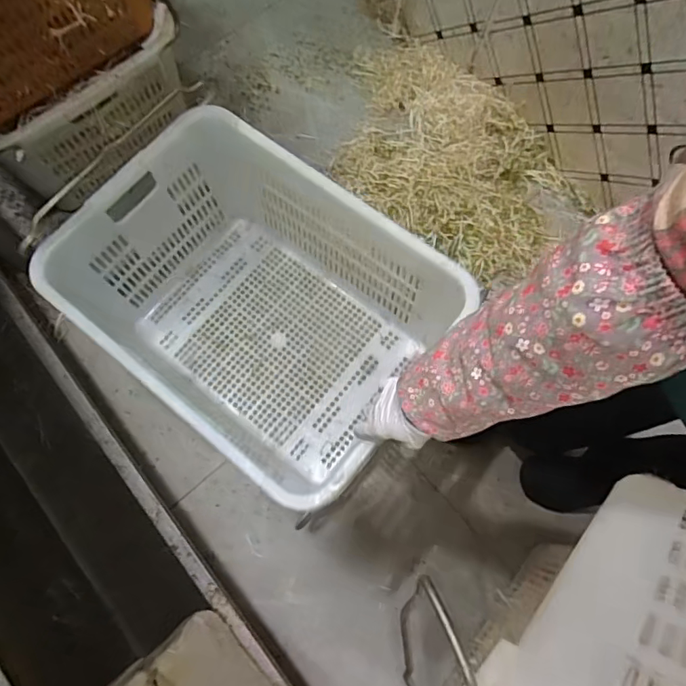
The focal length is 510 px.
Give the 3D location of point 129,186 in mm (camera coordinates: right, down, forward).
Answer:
(-356, -261, 851)

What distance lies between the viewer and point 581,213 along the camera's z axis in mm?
1210

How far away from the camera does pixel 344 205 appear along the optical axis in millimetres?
821

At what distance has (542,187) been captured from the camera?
122.5 cm

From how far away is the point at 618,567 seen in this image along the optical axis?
0.430 m

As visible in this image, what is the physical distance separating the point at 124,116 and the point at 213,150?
215 mm

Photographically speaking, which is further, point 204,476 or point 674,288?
point 204,476

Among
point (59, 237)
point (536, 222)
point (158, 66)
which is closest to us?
point (59, 237)

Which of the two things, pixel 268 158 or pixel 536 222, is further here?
pixel 536 222

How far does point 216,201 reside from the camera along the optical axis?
105.5cm

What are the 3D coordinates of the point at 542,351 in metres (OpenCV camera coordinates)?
(0.139, 0.006, 0.357)

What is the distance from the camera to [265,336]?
3.480ft

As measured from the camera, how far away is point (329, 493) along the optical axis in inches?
26.82

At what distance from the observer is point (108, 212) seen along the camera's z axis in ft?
2.782

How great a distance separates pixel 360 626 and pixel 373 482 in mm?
265

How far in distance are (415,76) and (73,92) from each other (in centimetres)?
76.0

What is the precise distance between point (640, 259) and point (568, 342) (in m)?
0.069

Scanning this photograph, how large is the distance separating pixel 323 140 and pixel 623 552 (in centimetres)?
105.8

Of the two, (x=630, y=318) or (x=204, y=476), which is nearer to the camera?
(x=630, y=318)

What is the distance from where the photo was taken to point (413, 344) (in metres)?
1.035

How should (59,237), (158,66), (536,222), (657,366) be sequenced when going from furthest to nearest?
(536,222)
(158,66)
(59,237)
(657,366)

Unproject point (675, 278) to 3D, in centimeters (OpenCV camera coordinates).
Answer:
(17.5, -3.4, 26.9)

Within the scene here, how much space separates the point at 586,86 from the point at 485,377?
35.00 inches
